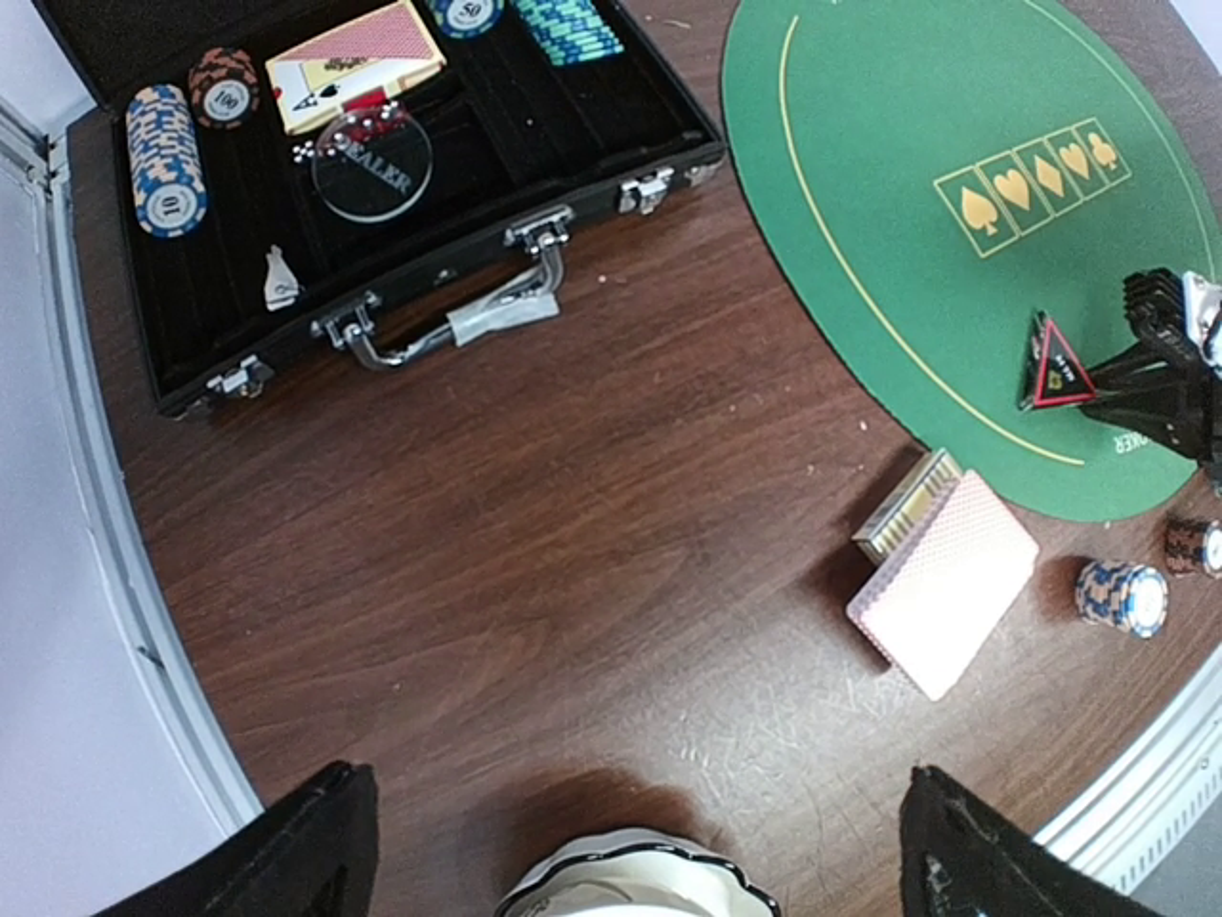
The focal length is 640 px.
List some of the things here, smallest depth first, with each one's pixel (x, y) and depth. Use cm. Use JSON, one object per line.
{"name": "white bowl", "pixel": [625, 872], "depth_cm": 23.7}
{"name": "poker chip stack", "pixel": [168, 190], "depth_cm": 24.6}
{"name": "poker chip stack", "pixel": [224, 90], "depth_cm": 26.1}
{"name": "playing card box", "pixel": [390, 50], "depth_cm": 27.7}
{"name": "poker chip stack", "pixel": [568, 31], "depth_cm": 27.8}
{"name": "poker chip stack", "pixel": [1131, 598], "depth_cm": 28.0}
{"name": "black poker case", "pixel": [529, 151], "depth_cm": 28.6}
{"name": "green poker mat", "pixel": [928, 178], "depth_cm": 33.8}

